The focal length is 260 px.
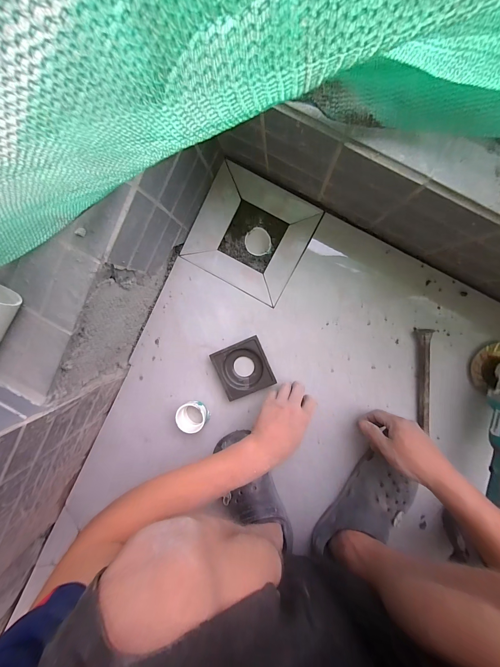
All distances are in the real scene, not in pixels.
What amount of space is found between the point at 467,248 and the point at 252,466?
0.43m

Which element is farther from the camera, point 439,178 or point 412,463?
point 412,463

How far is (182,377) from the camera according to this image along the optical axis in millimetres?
523

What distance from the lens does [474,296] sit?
45.1 cm

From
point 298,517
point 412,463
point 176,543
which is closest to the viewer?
point 176,543

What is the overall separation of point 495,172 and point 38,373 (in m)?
0.58

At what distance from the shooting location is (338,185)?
36.9 centimetres

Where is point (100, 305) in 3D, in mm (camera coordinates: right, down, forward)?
(-212, -39, 366)

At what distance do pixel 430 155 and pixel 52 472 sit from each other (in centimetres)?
70.4

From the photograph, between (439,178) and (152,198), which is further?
(152,198)

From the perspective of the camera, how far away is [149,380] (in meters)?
0.53

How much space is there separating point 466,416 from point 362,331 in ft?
0.81

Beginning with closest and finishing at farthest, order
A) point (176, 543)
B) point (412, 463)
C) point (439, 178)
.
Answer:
point (176, 543) → point (439, 178) → point (412, 463)

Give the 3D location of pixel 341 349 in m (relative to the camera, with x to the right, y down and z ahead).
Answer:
(0.172, 0.031, 0.484)

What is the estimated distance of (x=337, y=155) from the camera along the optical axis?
0.30m

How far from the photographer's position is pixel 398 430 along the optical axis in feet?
1.29

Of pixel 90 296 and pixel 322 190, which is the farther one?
pixel 322 190

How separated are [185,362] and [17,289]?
0.910 feet

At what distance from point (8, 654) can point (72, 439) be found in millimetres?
304

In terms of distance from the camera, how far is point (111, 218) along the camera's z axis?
306mm

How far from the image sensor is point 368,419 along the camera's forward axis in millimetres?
461

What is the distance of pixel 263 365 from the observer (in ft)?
1.59

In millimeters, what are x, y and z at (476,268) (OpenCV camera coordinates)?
(337, -97, 382)
